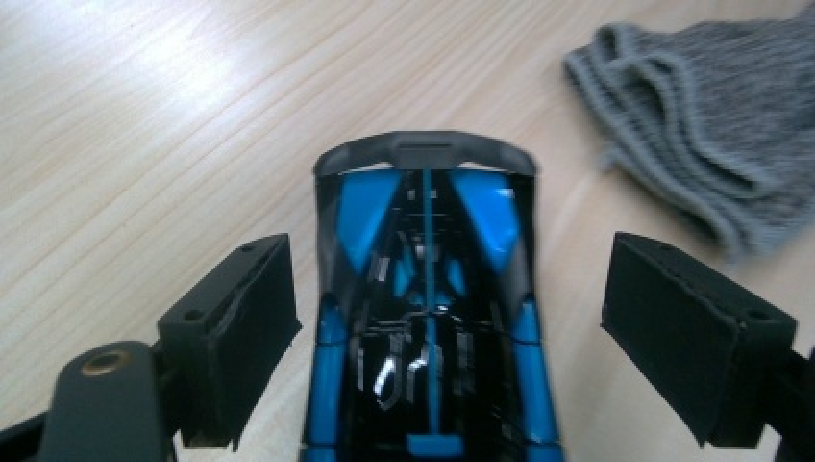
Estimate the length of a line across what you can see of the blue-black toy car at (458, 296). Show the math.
True span ≈ 5.8 cm
Endpoints: (321, 296), (535, 296)
Span in the image = 535 - 321 = 214 px
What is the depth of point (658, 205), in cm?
16.1
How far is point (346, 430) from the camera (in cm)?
10.1
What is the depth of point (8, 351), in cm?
13.4
